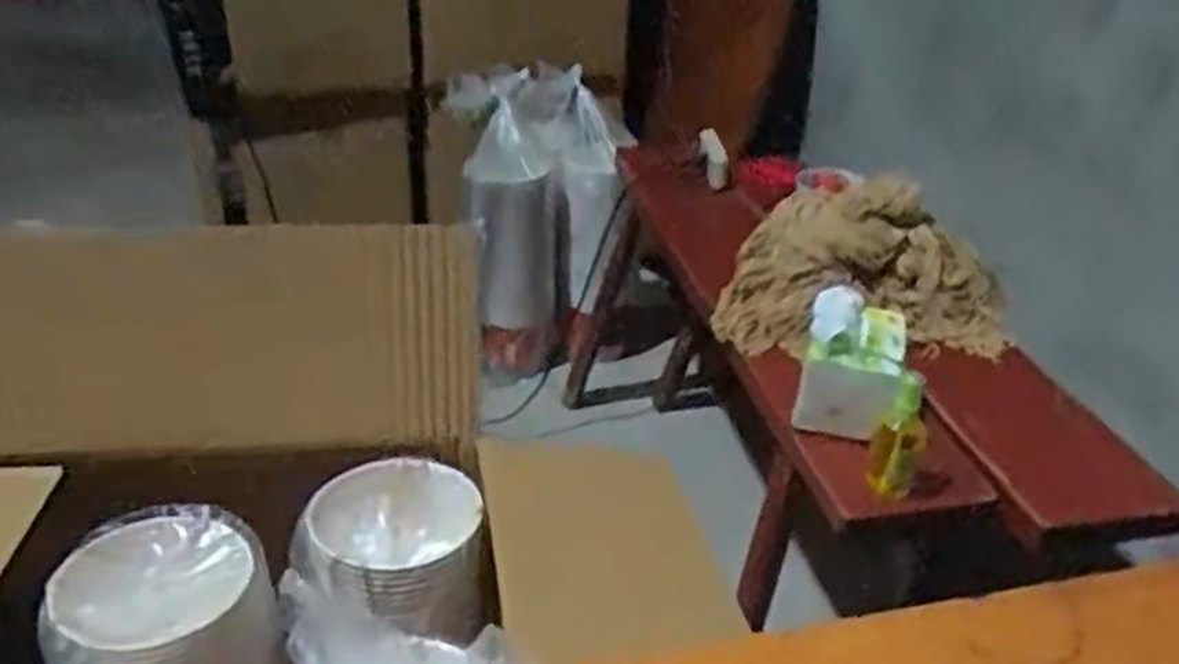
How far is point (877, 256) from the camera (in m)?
1.08
